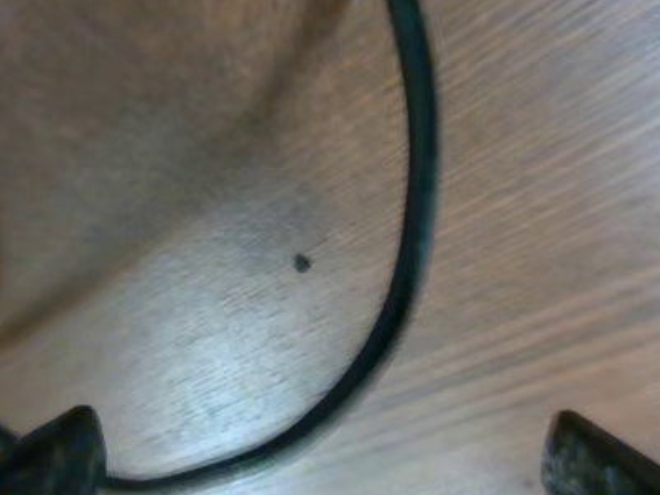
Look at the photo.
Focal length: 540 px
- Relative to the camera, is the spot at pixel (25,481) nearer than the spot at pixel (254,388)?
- yes
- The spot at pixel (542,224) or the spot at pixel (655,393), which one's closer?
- the spot at pixel (542,224)
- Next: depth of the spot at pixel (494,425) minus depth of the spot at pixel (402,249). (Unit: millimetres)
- 42 mm
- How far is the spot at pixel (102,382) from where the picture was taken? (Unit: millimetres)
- 178 mm
